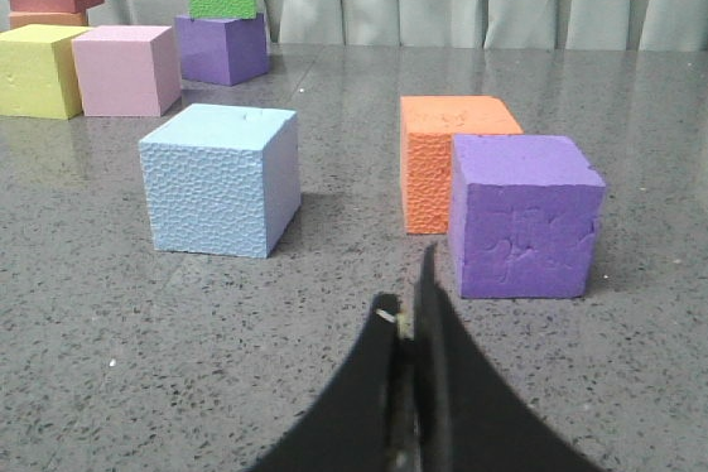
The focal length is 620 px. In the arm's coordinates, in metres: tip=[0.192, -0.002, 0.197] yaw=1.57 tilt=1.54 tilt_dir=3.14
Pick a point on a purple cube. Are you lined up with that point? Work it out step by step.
Purple cube: pixel (524, 213)
Going straight down, the gripper lands: below the image
Offset right in the image ≈ 0.048 m
Offset up in the image ≈ 0.144 m
Image right, in the arm's axes = (cos(yaw), sin(yaw)) = (cos(1.57), sin(1.57)) = (0.001, 1.000)
Image up, in the arm's axes = (-sin(yaw), cos(yaw)) = (-1.000, 0.001)
Move = offset right × image right + offset up × image up = 0.048 × (0.001, 1.000) + 0.144 × (-1.000, 0.001) = (-0.144, 0.048) m
New position = tip + move = (0.192, -0.002) + (-0.144, 0.048) = (0.048, 0.046) m
Length of the move = √((-0.144)² + 0.048²) = 0.152 m
Lined up (within 0.02 m)? 0.152 ≥ 0.02, so no
